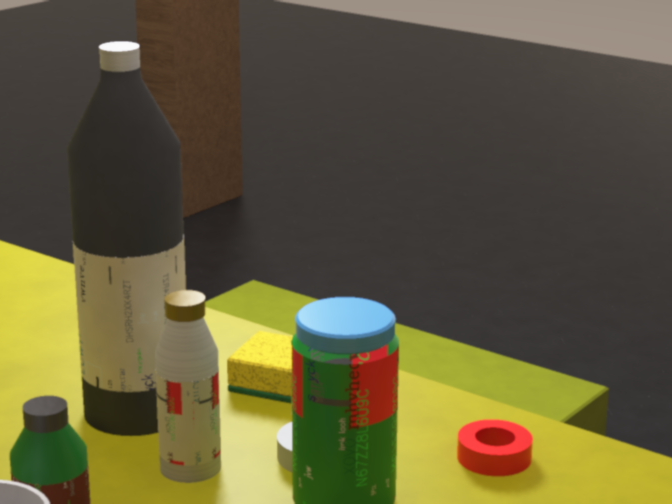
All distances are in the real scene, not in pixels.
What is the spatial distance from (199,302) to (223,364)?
242 millimetres

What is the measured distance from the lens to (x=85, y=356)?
1.192 m

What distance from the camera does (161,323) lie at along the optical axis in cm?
117.2

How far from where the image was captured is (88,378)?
1196mm

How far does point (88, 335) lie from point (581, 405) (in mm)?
1546

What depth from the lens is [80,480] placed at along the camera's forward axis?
1.004m

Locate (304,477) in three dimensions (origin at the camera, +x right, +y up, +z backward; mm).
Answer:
(-23, -163, -1065)

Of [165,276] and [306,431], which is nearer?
[306,431]

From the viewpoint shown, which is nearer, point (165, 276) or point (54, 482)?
point (54, 482)

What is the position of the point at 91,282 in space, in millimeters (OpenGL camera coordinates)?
(-192, -24, -1158)

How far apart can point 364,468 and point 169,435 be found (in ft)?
0.529

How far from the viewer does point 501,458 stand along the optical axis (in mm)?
1132

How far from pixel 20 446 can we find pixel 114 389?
0.193 metres

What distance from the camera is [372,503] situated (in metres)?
1.065

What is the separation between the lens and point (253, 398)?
1.262 meters

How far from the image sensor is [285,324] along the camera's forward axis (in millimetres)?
2901

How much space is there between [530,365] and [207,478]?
166.2 centimetres

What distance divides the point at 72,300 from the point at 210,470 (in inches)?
15.23

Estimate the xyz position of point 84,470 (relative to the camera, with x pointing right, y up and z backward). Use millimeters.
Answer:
(-172, -149, -1008)

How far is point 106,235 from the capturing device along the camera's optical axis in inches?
44.75
